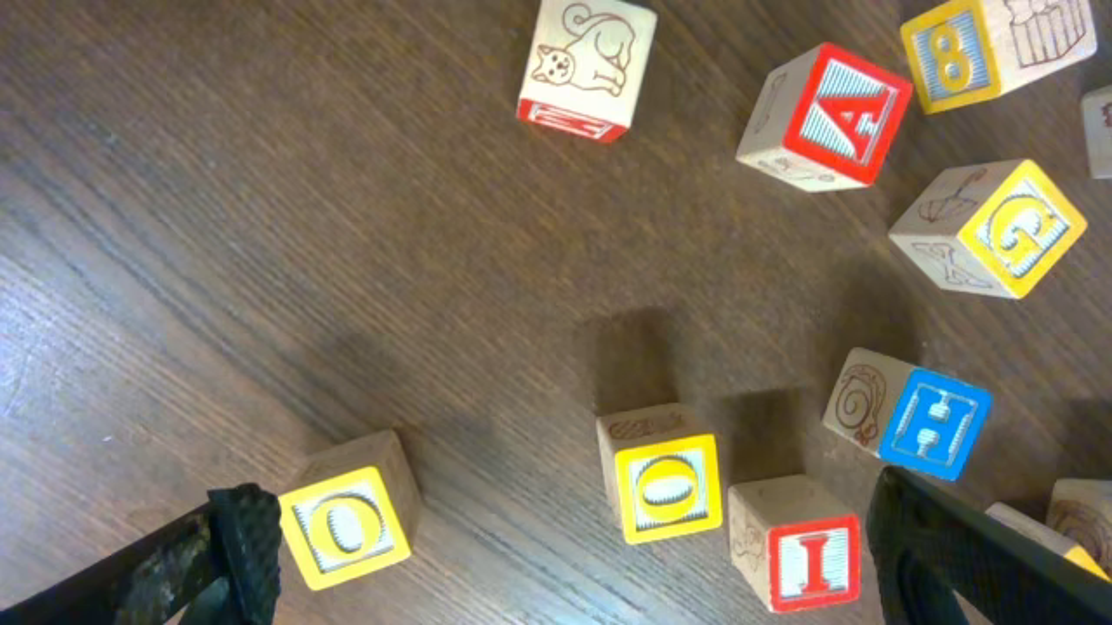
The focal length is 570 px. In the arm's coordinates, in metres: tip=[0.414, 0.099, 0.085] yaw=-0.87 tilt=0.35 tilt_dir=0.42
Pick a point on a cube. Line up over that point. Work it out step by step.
Cube: pixel (834, 111)
Where the gripper would land: (523, 380)
Error right in the image ≈ 0.085 m
Error up in the image ≈ 0.084 m
Image right, in the arm's axes = (cos(yaw), sin(yaw)) = (cos(-0.87), sin(-0.87)) = (0.645, -0.764)
Image up, in the arm's axes = (-sin(yaw), cos(yaw)) = (0.764, 0.645)
Move = error right × image right + error up × image up = 0.085 × (0.645, -0.764) + 0.084 × (0.764, 0.645) = (0.119, -0.011) m
Target = tip + move = (0.414, 0.099) + (0.119, -0.011) = (0.533, 0.088) m
Distance to move = √(0.119² + (-0.011)²) = 0.120 m
Lined up before the move (within 0.02 m)? 0.120 ≥ 0.02, so no
